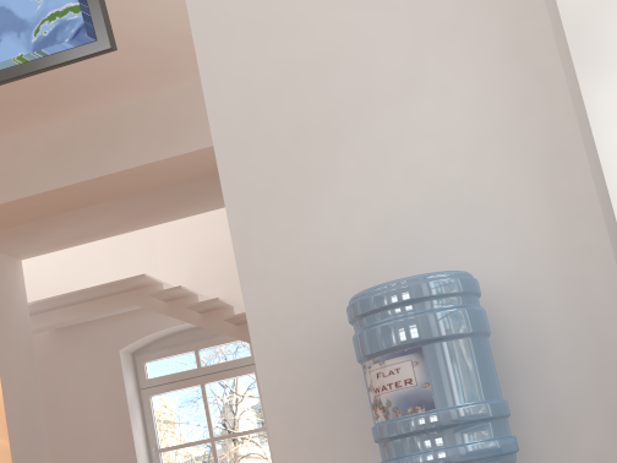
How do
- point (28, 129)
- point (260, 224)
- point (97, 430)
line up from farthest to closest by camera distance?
point (97, 430) → point (28, 129) → point (260, 224)

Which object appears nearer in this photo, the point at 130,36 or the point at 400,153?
the point at 400,153

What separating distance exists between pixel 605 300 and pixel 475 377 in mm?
572

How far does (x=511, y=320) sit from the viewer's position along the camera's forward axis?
10.7 feet

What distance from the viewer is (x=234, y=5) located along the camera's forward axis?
3.64 m

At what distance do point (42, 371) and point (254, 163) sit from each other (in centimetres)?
746

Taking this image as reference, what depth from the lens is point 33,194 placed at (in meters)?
6.39

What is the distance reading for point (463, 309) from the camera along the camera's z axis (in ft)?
9.54

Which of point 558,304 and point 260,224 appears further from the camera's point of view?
point 260,224

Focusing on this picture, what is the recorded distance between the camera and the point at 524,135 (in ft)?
11.0

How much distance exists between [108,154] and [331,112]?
3.10 metres

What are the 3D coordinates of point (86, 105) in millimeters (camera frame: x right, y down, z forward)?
(-1298, -733, 6291)

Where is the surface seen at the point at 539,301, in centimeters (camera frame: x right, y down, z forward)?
(68, 21, 325)

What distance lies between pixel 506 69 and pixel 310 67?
0.62 m

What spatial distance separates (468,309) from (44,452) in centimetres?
668

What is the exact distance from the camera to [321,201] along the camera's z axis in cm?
345

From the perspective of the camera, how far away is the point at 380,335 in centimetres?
291

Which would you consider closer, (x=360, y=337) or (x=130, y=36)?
(x=360, y=337)

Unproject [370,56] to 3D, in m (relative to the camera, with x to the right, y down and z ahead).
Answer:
(0.20, -0.56, 3.51)

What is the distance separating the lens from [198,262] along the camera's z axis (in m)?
10.3

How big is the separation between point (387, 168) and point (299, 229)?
1.10 ft

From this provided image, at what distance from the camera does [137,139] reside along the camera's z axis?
6.31m

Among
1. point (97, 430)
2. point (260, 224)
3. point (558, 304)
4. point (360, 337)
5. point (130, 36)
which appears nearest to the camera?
point (360, 337)
